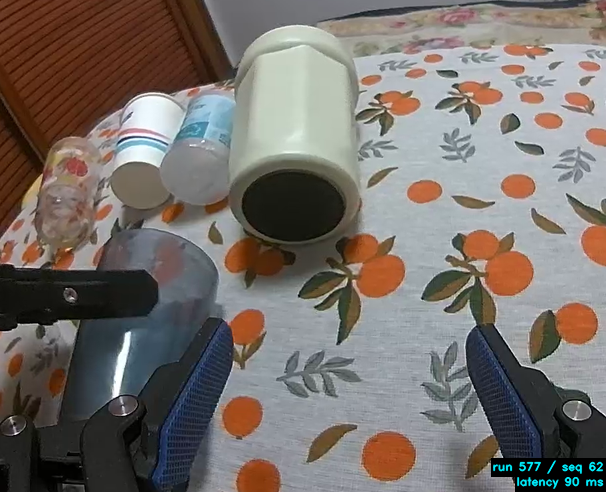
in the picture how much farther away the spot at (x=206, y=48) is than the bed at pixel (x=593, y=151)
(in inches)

46.1 inches

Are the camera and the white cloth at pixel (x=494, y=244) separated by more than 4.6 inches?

yes

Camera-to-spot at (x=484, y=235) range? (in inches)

7.9 inches

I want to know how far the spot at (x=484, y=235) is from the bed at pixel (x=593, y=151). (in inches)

4.2 inches

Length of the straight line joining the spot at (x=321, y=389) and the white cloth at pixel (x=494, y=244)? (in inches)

4.5 inches

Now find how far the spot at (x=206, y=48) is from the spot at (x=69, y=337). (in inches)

54.9 inches

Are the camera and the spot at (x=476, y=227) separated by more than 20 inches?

no

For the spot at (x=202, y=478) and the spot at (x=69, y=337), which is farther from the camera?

the spot at (x=69, y=337)

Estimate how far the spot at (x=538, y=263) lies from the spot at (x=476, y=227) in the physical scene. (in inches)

1.6 inches

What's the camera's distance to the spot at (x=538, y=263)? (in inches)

7.0 inches

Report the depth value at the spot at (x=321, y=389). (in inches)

7.0 inches

